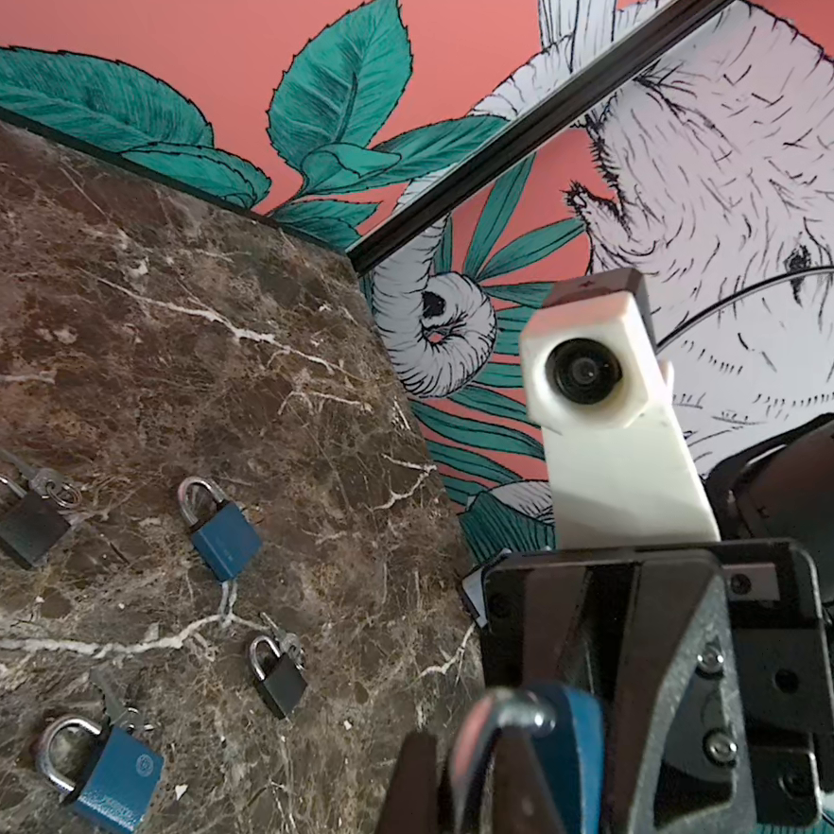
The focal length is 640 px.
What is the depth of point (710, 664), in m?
0.165
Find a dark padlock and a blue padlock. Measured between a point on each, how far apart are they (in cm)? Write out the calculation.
Dark padlock: at (282, 686), depth ≈ 43.8 cm
Blue padlock: at (225, 535), depth ≈ 45.1 cm
Difference in the image plane ≈ 10.4 cm
Depth difference = 45.1 - 43.8 = 1.3 cm
Total distance = √(difference in the image plane² + depth difference²) = √(10.4² + 1.3²) = 10.5 cm
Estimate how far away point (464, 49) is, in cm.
68.8
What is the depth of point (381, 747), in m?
0.508
